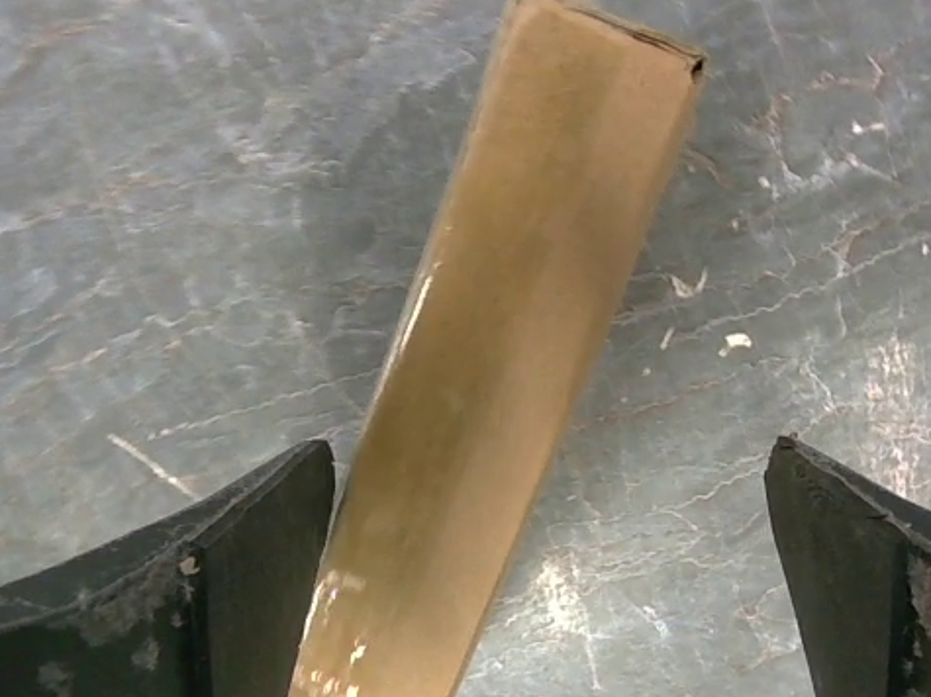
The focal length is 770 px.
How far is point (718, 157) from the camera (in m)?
0.244
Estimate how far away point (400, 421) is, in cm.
13.6
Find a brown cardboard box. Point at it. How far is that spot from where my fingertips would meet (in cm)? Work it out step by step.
Where the fingertips would meet: pixel (547, 463), depth: about 14.9 cm
Brown cardboard box: pixel (583, 118), depth: about 12.1 cm
Ahead = object depth - fingertip depth = 12.1 - 14.9 = -2.8 cm
Right of the fingertips: about 0.6 cm
Down from the fingertips: about -5.8 cm
Straight-line distance = sqrt(ahead^2 + right^2 + down^2) = sqrt((-2.8)^2 + 0.6^2 + (-5.8)^2) = 6.5 cm
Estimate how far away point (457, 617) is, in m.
0.145
